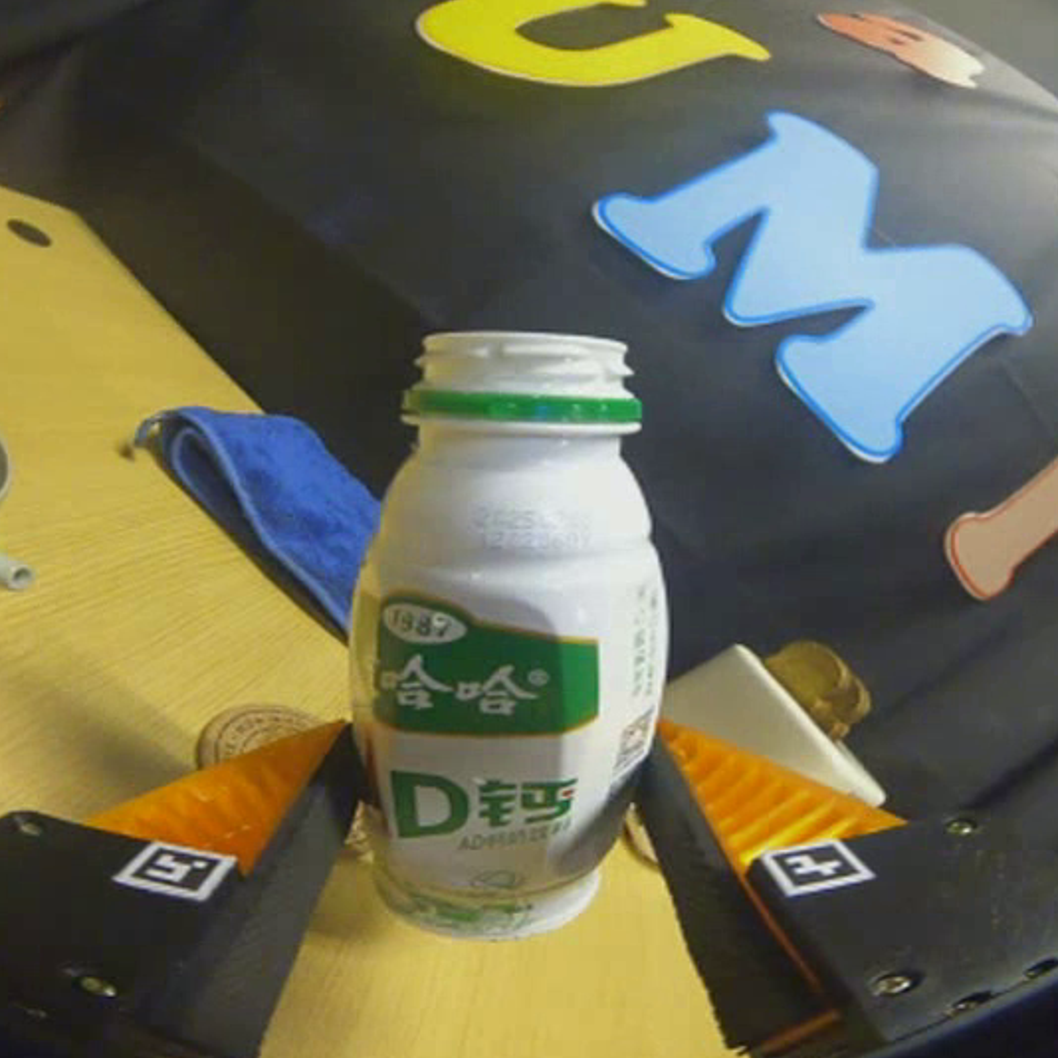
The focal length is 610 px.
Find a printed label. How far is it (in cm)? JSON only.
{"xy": [482, 696], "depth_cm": 9.8}
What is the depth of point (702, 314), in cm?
45.2
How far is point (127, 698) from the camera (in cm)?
19.3
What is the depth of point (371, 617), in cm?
10.7
